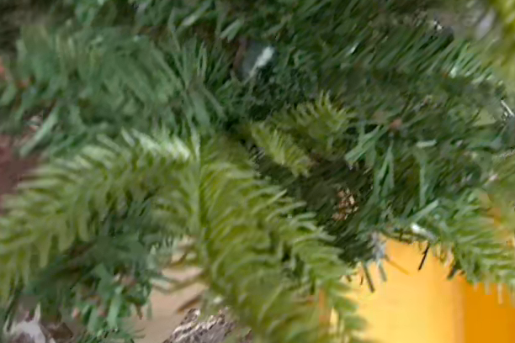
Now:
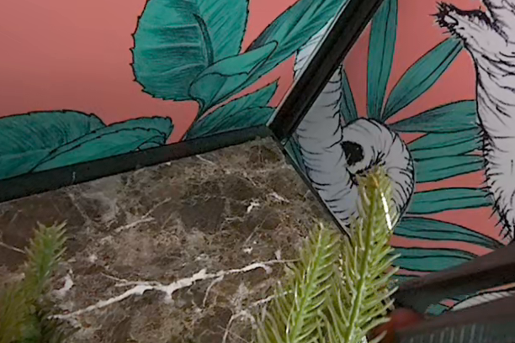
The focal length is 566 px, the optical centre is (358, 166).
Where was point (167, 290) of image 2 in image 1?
hidden
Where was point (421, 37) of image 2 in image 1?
out of view
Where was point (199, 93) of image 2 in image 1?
out of view
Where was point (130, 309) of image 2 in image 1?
hidden
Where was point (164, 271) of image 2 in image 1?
hidden
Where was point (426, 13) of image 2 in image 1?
out of view
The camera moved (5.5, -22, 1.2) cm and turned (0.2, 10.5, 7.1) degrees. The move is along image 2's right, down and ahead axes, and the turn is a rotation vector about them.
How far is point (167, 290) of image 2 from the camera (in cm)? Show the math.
Same point in image 1: hidden, so can't triangulate
Estimated depth ≈ 59.9 cm
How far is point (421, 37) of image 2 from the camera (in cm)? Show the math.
Same point in image 1: out of view, so can't triangulate
Estimated depth ≈ 76.4 cm
